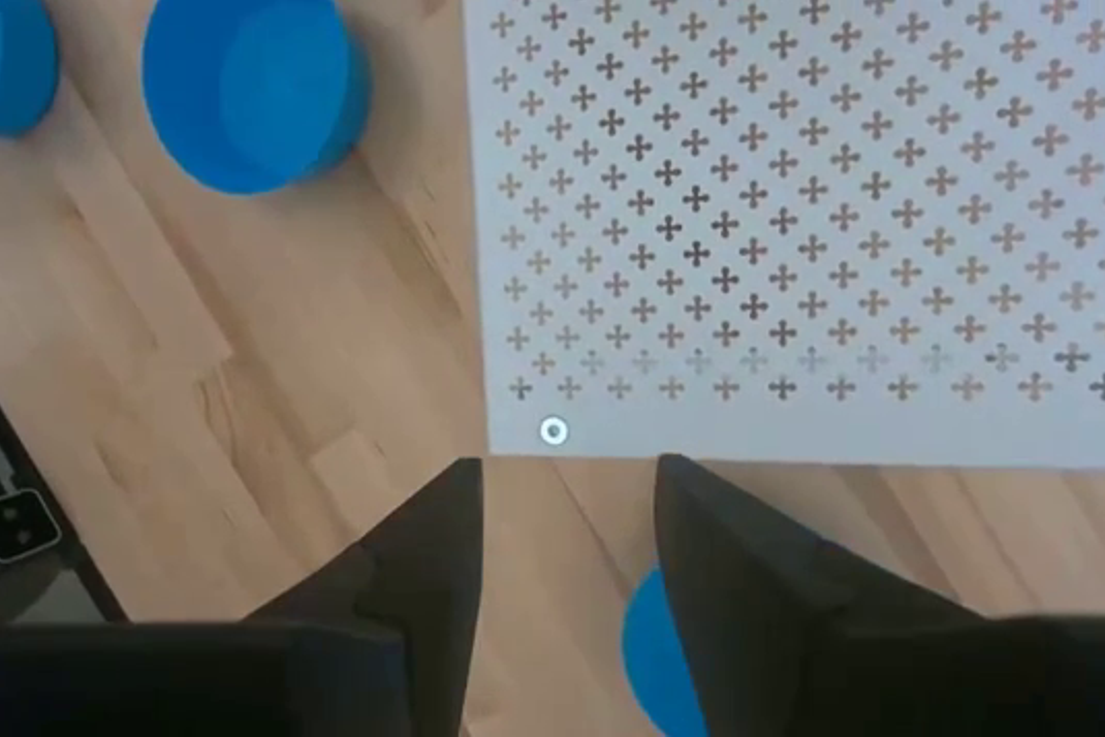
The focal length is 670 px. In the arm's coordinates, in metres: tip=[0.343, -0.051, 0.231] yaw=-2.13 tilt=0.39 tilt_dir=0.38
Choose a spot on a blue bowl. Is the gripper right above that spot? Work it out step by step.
Blue bowl: at (257, 65)
Spot straight below the gripper: (647, 388)
Offset right in the picture ≈ -0.233 m
Offset up in the picture ≈ 0.152 m
Picture right, in the arm's axes = (cos(yaw), sin(yaw)) = (cos(-2.13), sin(-2.13)) = (-0.531, -0.848)
Picture up, in the arm's axes = (-sin(yaw), cos(yaw)) = (0.848, -0.531)
Move = offset right × picture right + offset up × picture up = -0.233 × (-0.531, -0.848) + 0.152 × (0.848, -0.531) = (0.253, 0.117) m
Target = tip + move = (0.343, -0.051) + (0.253, 0.117) = (0.596, 0.066) m
Length of the move = √(0.253² + 0.117²) = 0.279 m
Lined up (within 0.02 m)? 0.279 ≥ 0.02, so no
